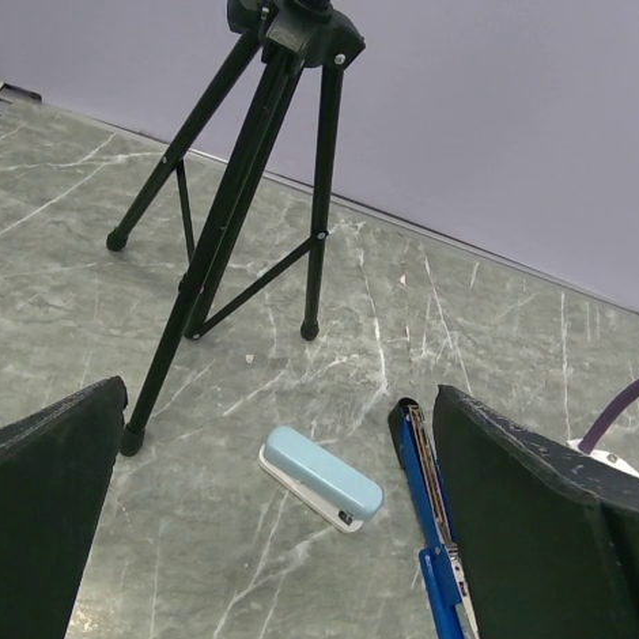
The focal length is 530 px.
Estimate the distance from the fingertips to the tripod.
8.0 in
